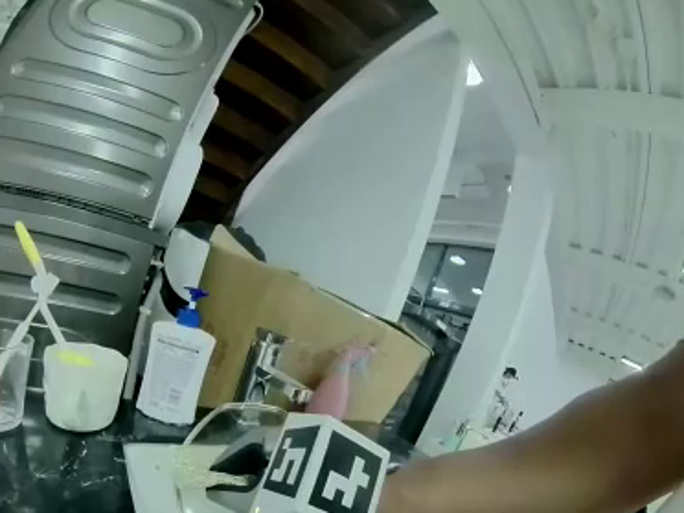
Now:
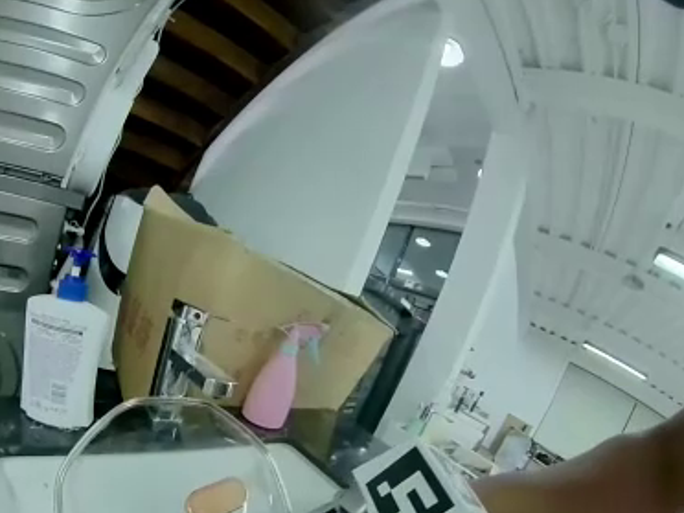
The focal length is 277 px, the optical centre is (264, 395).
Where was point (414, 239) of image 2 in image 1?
[449, 258]
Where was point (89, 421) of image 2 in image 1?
[193, 420]
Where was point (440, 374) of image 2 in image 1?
[476, 392]
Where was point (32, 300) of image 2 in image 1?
[158, 324]
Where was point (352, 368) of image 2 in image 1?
[393, 385]
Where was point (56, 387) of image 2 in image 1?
[173, 391]
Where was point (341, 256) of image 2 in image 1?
[380, 280]
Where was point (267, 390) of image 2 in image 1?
[323, 403]
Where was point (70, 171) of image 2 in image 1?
[156, 215]
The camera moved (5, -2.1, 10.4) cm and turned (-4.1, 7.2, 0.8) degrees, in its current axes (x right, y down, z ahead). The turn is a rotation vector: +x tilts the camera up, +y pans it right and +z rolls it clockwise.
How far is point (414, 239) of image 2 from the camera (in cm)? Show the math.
Same point in image 1: (449, 258)
Lens distortion: too large to triangulate
Depth ~ 481.7 cm
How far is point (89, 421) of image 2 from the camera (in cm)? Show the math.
Same point in image 1: (193, 420)
Lens distortion: too large to triangulate
Depth ~ 30.6 cm
